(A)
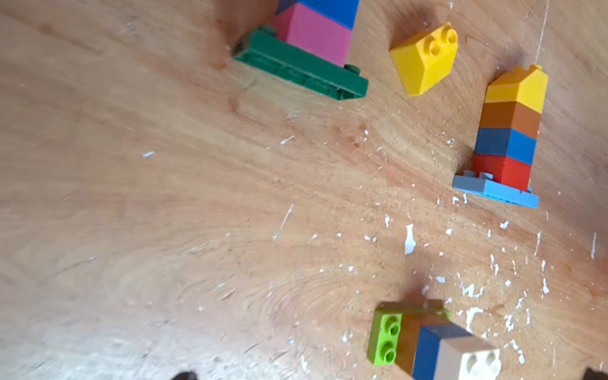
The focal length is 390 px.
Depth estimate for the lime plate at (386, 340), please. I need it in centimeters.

Roughly 25.4 centimeters.

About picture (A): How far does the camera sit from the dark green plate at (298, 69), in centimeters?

Roughly 18.8 centimeters.

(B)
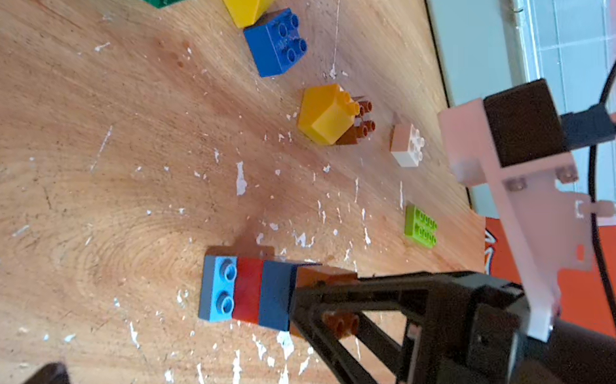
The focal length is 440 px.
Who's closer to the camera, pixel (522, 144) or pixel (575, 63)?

Pixel (522, 144).

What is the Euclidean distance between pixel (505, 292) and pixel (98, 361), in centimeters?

Roughly 17.5 centimeters.

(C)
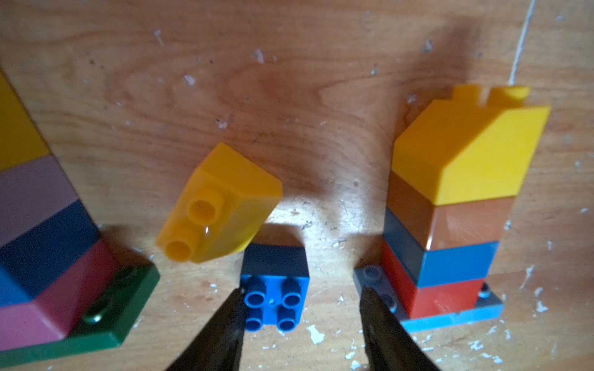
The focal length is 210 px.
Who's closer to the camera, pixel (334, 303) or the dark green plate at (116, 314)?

The dark green plate at (116, 314).

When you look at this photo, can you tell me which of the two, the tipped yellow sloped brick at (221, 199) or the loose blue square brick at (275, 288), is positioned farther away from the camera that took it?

The loose blue square brick.

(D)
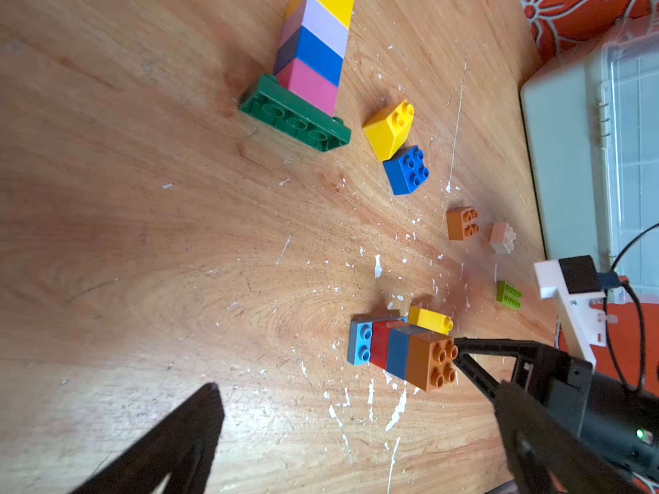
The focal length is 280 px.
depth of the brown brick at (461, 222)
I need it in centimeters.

Roughly 29.7 centimeters.

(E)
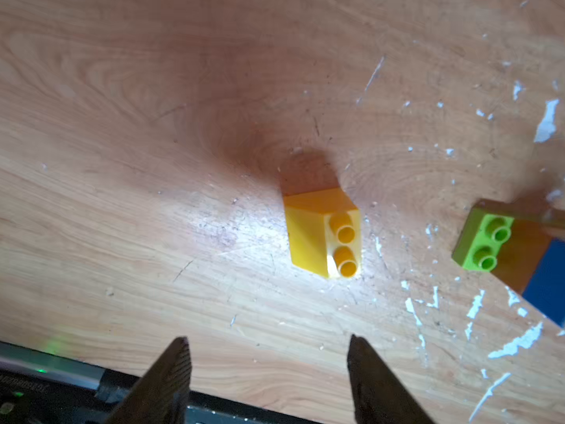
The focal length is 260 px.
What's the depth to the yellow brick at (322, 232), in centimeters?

Roughly 11.6 centimeters.

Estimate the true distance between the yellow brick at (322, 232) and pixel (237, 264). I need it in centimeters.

Roughly 6.1 centimeters.

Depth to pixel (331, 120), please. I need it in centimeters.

Roughly 12.8 centimeters.

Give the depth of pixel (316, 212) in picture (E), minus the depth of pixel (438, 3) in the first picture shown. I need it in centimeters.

-13.6 centimeters.

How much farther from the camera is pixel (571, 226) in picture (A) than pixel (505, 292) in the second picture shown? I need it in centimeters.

15.2 centimeters.

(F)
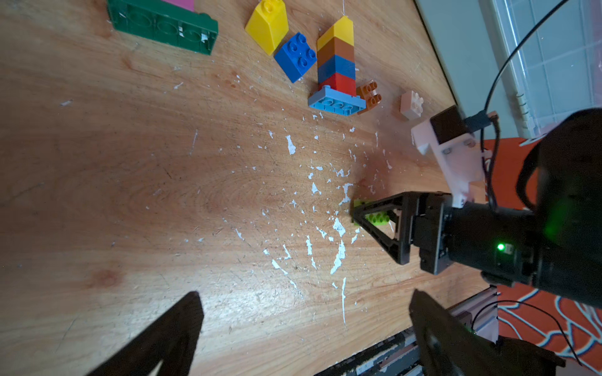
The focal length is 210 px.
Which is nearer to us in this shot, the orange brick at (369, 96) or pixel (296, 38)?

Pixel (296, 38).

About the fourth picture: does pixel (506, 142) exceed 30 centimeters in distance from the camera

Yes.

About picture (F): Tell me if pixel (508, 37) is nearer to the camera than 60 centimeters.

Yes.

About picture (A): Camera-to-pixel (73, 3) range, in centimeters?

Roughly 18.2 centimeters.

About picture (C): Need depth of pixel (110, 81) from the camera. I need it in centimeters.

Roughly 7.3 centimeters.

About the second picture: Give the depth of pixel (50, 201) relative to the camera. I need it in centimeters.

Roughly 17.5 centimeters.

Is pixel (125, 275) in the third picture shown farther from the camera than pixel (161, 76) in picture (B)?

No.

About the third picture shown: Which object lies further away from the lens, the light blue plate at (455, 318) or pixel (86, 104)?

The light blue plate at (455, 318).

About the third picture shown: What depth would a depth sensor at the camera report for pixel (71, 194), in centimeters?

Roughly 8.5 centimeters.

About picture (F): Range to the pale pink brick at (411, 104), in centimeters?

Roughly 34.2 centimeters.

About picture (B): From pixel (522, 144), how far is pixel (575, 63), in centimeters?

Roughly 39.4 centimeters.

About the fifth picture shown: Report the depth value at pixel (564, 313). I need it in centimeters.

Roughly 12.3 centimeters.

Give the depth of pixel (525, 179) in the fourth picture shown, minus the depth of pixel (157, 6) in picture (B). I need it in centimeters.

23.8 centimeters.

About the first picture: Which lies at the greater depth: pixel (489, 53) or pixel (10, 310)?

Pixel (489, 53).

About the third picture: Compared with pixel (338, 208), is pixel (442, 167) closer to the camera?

Yes.

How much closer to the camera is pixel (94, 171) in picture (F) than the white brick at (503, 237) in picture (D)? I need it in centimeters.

22.7 centimeters.

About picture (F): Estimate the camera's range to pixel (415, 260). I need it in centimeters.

Roughly 35.6 centimeters.

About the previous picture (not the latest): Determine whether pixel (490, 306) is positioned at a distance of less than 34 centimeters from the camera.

Yes.

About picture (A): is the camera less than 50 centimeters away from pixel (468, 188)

Yes.

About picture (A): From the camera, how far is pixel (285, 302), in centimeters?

Roughly 23.5 centimeters.

